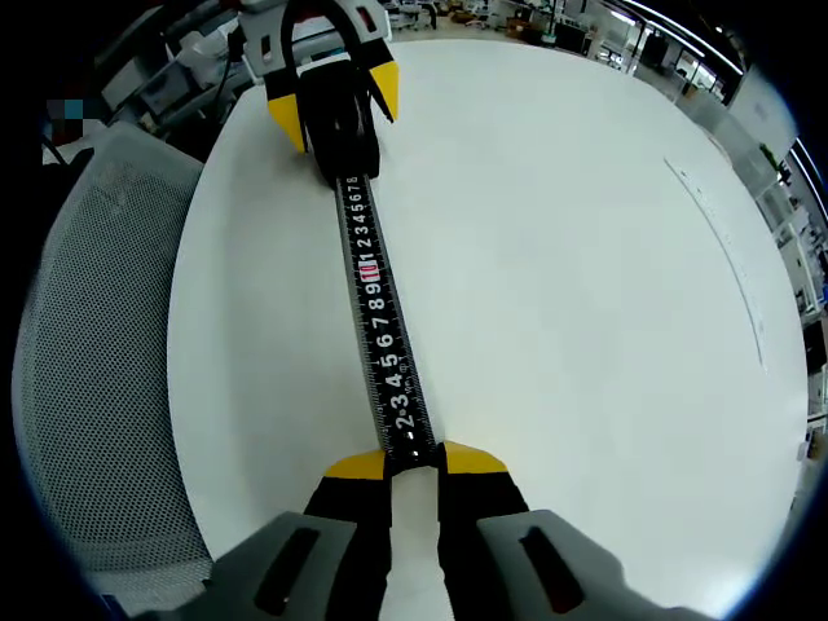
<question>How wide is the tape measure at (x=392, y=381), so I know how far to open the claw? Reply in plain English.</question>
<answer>To grasp the tape measure at (x=392, y=381), the gripper must open about 2.3 centimetres.</answer>
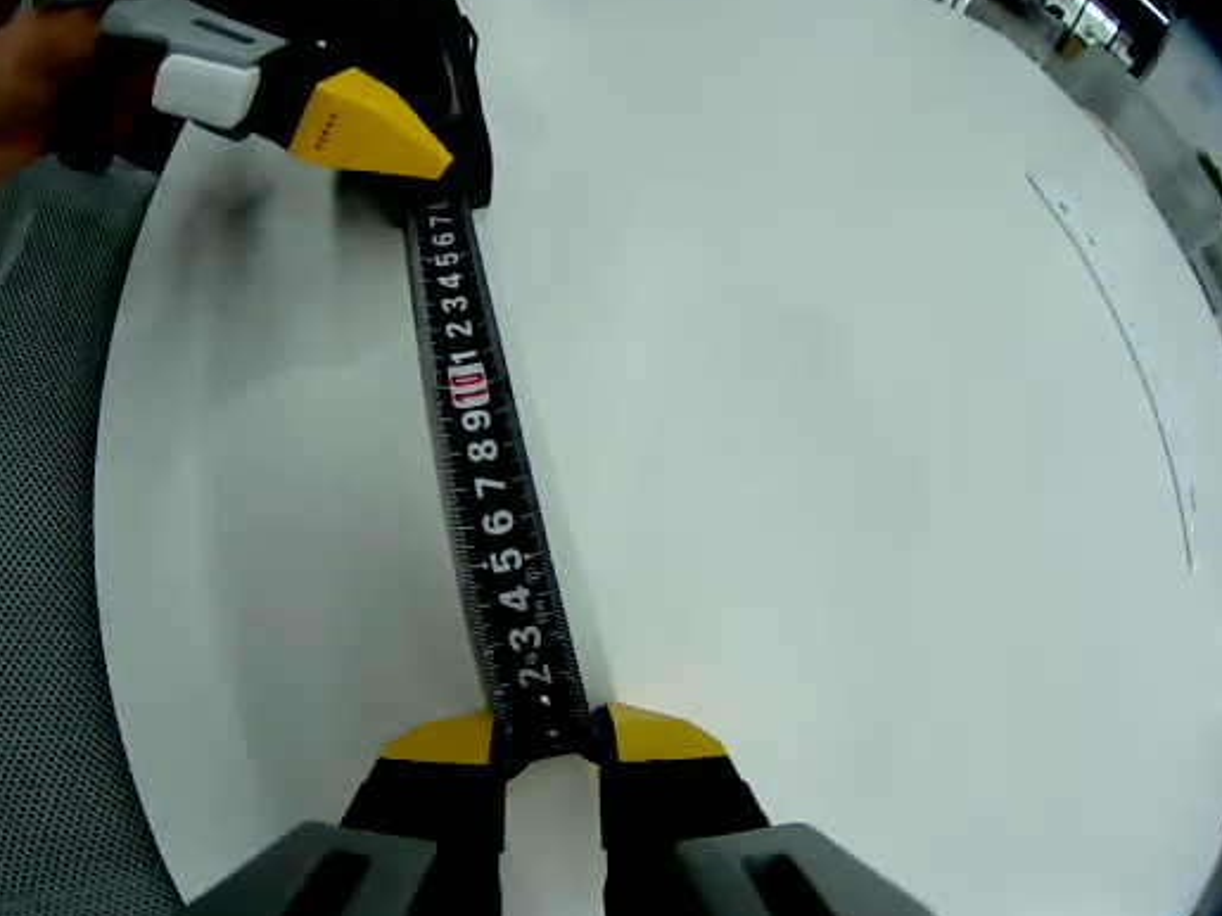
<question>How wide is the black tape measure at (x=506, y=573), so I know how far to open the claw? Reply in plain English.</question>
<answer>To grasp the black tape measure at (x=506, y=573), the gripper must open about 2.3 centimetres.</answer>
